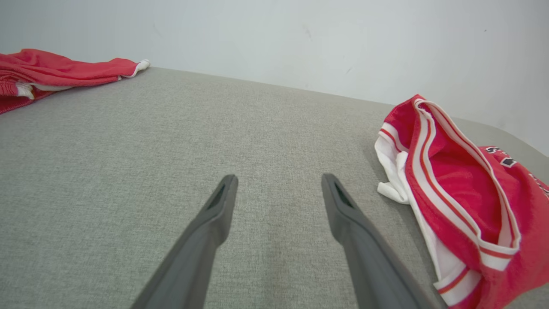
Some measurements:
Operator: Which is closer: the surface at 230,116, the surface at 111,228? Reply in plain English.
Robot: Between the surface at 230,116 and the surface at 111,228, the one that comes first in depth is the surface at 111,228.
Operator: Along the viewing direction, how far away is the surface at 100,249 (mm)? Reply in plain English.
Robot: Looking through the camera, the surface at 100,249 is about 137 mm away.
Operator: Please identify which of the surface at 101,230 and the surface at 427,184 is nearest the camera. Reply in plain English.
Robot: Of the surface at 101,230 and the surface at 427,184, the lower depth value goes to the surface at 101,230.
Operator: camera to the surface at 127,177 longer than camera to the surface at 229,57? (Y/N)
Robot: N
Operator: Distance from the surface at 127,177 to the surface at 111,228 (mm)? Reply in plain English.
Robot: The distance of the surface at 111,228 from the surface at 127,177 is about 47 mm.
Operator: Q: distance between the surface at 100,249 and the surface at 229,57 (mm)? Reply in plain English.
Robot: The Euclidean distance from the surface at 100,249 to the surface at 229,57 measures 590 mm.
